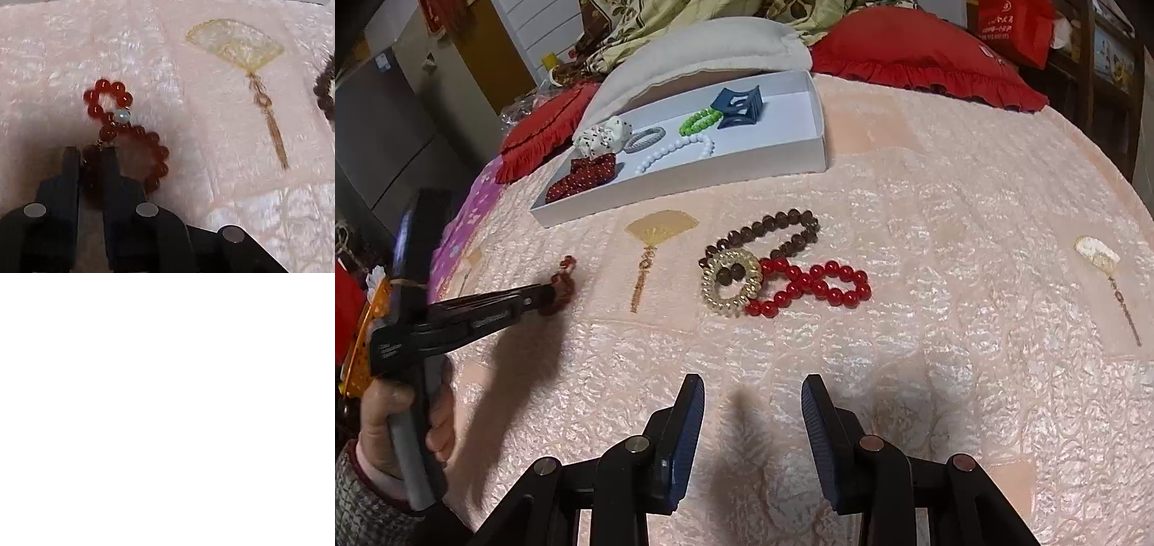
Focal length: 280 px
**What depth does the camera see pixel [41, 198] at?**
84 mm

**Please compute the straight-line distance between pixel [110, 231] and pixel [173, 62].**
108 mm

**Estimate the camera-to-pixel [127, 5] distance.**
163 mm

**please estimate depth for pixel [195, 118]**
150 mm

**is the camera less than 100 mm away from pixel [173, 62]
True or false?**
false

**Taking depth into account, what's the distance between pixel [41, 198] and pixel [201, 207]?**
79 mm

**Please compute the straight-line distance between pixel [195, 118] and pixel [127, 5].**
82 mm

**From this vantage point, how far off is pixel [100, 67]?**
144 mm

